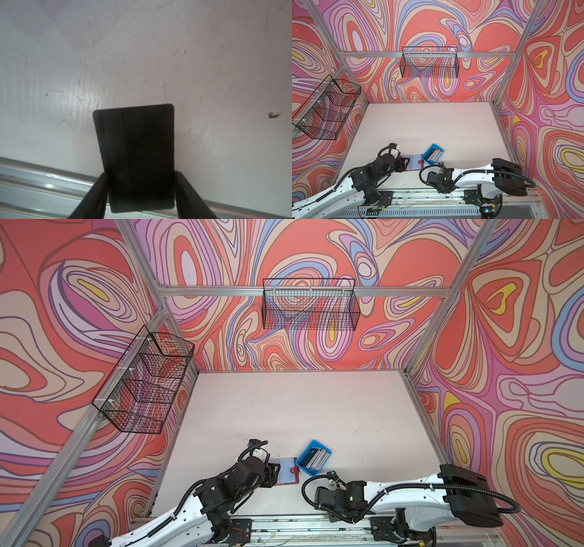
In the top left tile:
The black credit card @ (136, 148) or the aluminium rail @ (27, 182) — which is the hand nearer to?
=> The black credit card
